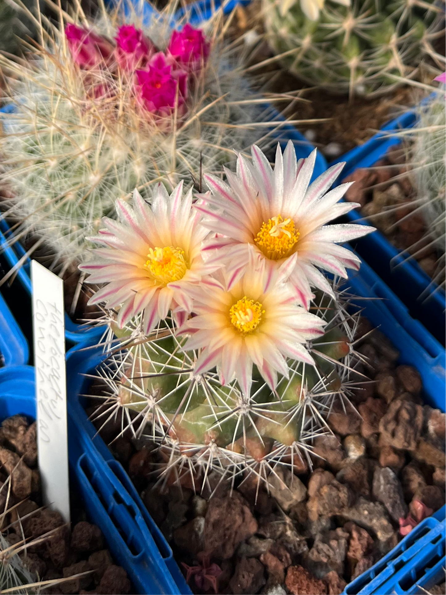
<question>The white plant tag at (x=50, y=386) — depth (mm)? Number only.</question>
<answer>238</answer>
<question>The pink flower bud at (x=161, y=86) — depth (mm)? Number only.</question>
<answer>249</answer>
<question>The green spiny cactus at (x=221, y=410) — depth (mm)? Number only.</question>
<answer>218</answer>
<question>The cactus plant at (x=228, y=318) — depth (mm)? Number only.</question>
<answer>196</answer>
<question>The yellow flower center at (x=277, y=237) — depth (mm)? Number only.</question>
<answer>195</answer>
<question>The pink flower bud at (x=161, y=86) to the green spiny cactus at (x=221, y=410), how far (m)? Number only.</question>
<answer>0.105</answer>
